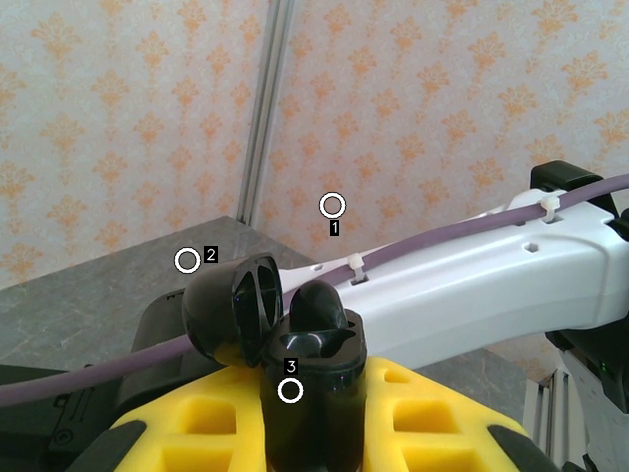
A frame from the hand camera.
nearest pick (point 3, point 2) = Point 3.
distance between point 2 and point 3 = 28in.
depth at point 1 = 33in.
